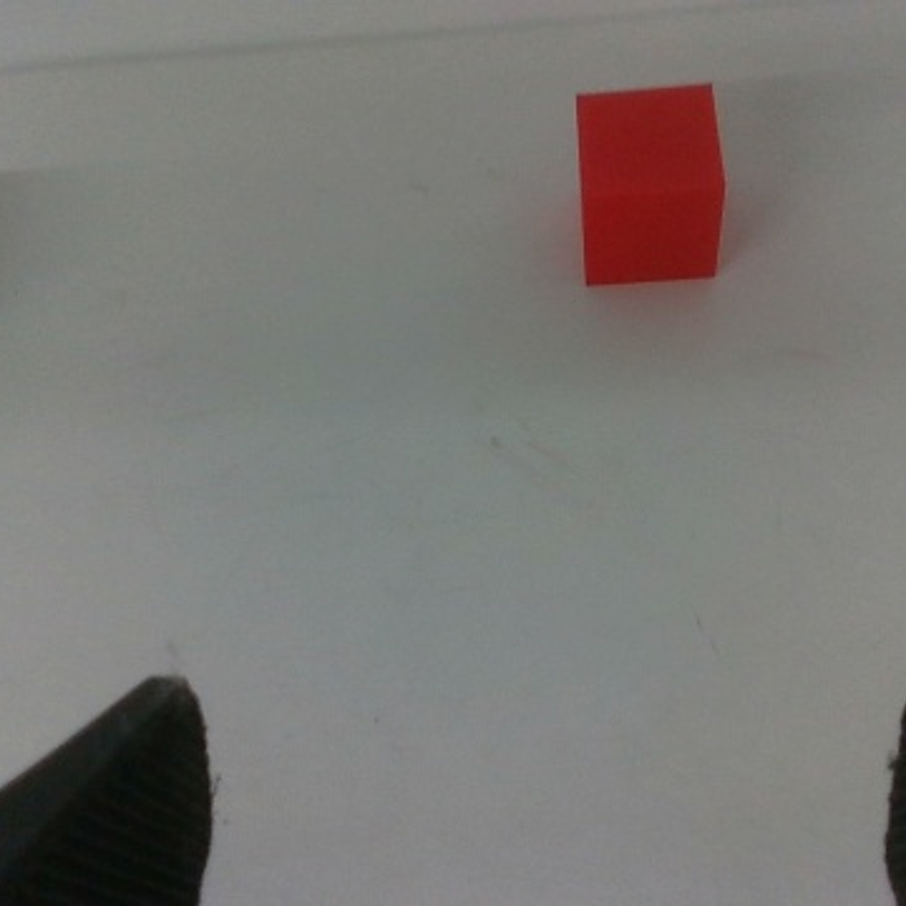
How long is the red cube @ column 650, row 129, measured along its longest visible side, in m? 0.068 metres
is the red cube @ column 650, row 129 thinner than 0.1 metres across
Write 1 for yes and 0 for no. 1
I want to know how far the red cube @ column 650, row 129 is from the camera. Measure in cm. 40.7 centimetres
